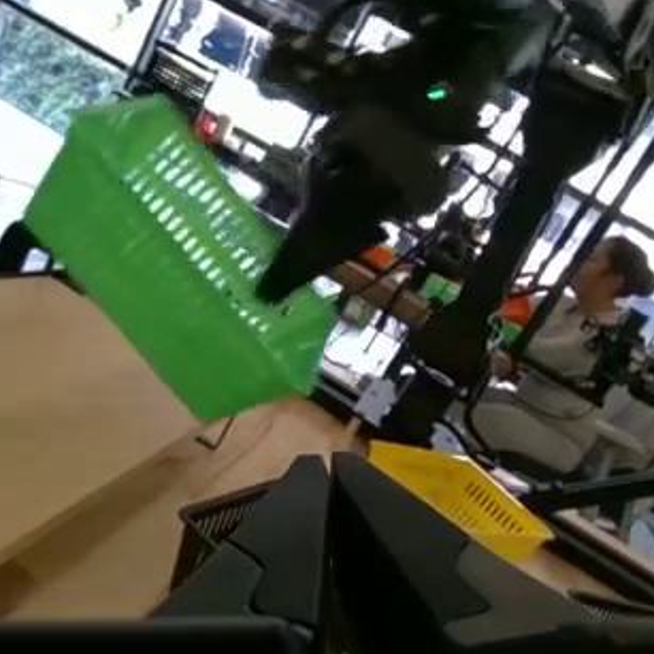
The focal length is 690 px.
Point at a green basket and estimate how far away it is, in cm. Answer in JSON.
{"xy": [139, 216], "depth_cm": 33.1}
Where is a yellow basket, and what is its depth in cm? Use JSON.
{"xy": [448, 482], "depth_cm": 66.0}
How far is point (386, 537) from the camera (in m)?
0.076
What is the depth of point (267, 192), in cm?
364.7
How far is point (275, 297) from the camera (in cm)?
37.3
